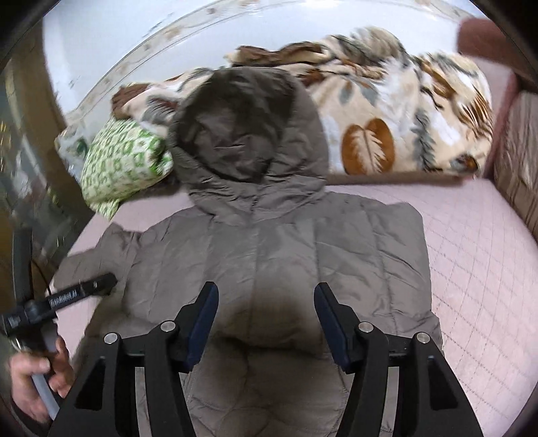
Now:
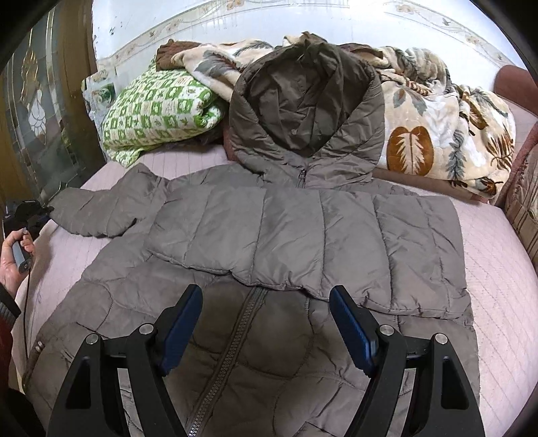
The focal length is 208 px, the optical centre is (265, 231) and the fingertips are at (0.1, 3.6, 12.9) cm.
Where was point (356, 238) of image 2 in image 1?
[284, 283]
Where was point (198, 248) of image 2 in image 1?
[157, 307]
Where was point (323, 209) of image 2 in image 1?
[257, 254]
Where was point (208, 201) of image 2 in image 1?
[163, 260]
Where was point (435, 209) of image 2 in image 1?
[387, 224]
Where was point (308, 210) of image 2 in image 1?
[241, 258]
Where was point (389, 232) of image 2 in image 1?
[326, 267]
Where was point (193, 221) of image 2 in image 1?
[152, 282]
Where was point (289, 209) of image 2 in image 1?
[224, 260]
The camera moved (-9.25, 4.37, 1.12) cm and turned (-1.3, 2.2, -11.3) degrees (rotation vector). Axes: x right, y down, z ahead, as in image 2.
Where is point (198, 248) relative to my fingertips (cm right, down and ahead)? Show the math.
In image 1: (157, 307)
Lens distortion: too large to triangulate
Depth by eye ≈ 20.9 cm
Right of the camera ≈ -7.0 cm
Down from the camera ≈ 1.8 cm
Offset = (right, down, depth) - fingertips = (-7.0, 1.8, 20.9) - (0.1, 3.6, 12.9) = (-7.1, -1.8, 8.0) cm
Would the fingertips close on that exact spot? no
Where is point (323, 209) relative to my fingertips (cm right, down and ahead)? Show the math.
In image 1: (257, 254)
Lens distortion: small
With the camera's turn undone = (257, 254) rotated by (1.3, -2.2, 11.3) degrees = (245, 247)
Parallax in x = 245 - 323 = -78 px
Pixels from centre = 245 - 265 = -20 px
Depth = (focal length * move right - pixels from centre * move ahead) / parallax = (208 * (-9.25) - (-20) * 1.12) / (-78) = (-1924 - (-22.4)) / (-78) = -1901.6 / (-78) = 24.4 cm
Right of the camera ≈ 7.1 cm
Down from the camera ≈ -2.6 cm
Offset = (right, down, depth) - fingertips = (7.1, -2.6, 24.4) - (0.1, 3.6, 12.9) = (7.0, -6.2, 11.5) cm
Would the fingertips close on that exact spot? no
